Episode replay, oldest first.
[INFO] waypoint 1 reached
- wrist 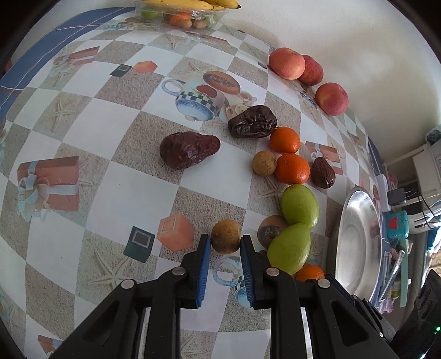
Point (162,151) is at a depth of 0.124 metres.
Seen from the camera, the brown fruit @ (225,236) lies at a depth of 0.120 metres.
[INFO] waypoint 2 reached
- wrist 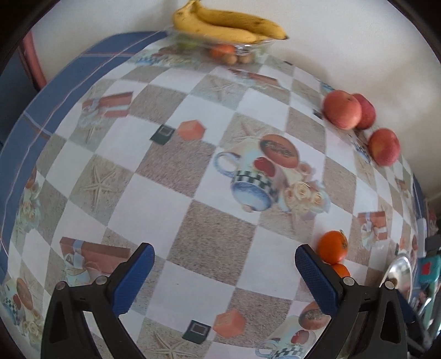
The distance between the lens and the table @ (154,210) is 0.150 metres.
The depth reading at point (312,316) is 0.138 metres.
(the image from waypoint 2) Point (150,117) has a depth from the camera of 0.177 metres.
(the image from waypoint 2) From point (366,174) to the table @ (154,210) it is 0.316 metres.
